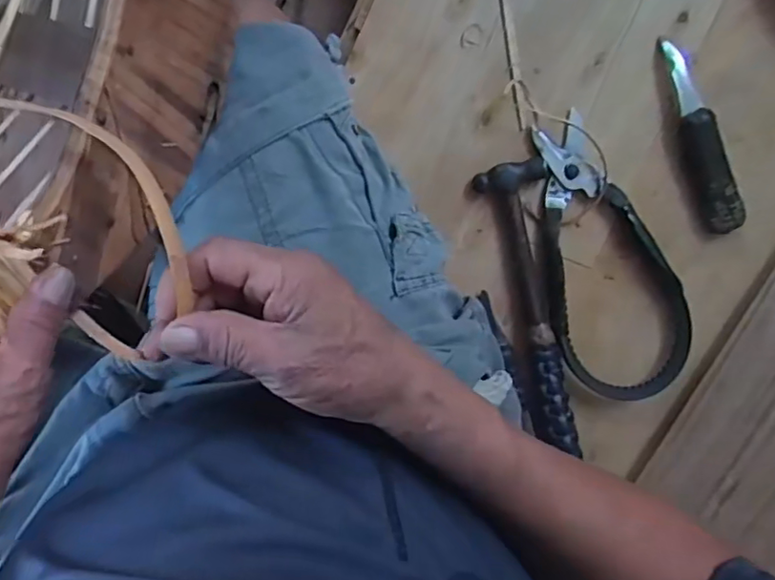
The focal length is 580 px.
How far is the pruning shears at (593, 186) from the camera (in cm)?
44.3
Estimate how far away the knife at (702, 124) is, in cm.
42.6
